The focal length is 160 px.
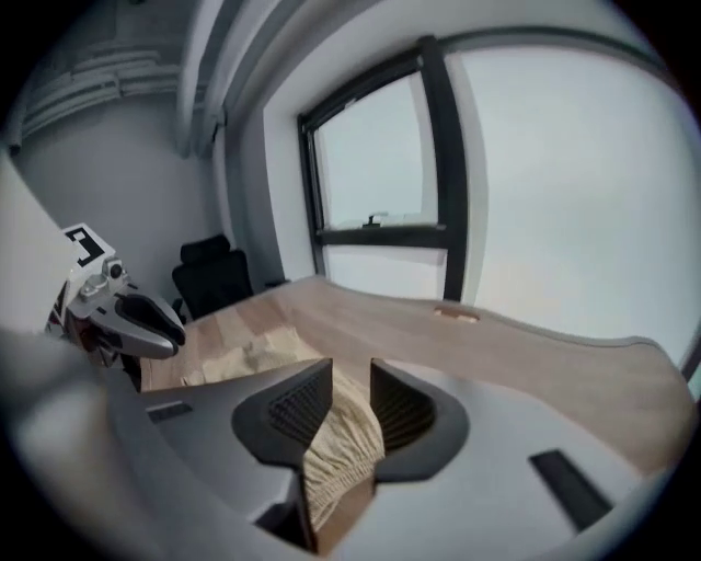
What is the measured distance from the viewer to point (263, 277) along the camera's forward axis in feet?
4.544

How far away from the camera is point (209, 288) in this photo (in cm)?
89.2

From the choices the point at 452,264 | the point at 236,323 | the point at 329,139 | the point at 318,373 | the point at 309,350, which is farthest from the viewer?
the point at 329,139

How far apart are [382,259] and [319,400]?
0.876 meters

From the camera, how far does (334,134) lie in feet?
2.767

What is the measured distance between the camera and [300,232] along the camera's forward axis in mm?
1099

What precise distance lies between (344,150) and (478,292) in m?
1.062

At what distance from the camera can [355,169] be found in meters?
0.866

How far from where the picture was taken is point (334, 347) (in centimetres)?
34.0

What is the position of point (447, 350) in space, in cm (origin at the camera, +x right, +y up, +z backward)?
(19.2, -14.3, -28.3)

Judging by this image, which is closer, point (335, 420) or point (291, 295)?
point (335, 420)

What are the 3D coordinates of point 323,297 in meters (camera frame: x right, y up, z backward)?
(-0.096, -0.072, -0.589)

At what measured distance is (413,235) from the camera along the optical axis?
0.709 m

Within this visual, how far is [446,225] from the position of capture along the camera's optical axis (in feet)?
1.922

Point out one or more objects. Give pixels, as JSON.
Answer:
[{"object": "gathered waistband", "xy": [344, 443]}]

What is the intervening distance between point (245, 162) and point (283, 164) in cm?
49.7

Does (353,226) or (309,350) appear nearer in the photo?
(309,350)

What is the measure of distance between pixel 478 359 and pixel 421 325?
0.487 feet
